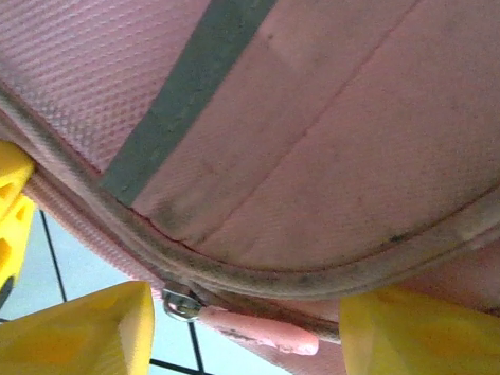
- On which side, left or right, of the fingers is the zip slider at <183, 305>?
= left
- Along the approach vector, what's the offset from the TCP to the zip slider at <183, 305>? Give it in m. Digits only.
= 0.011
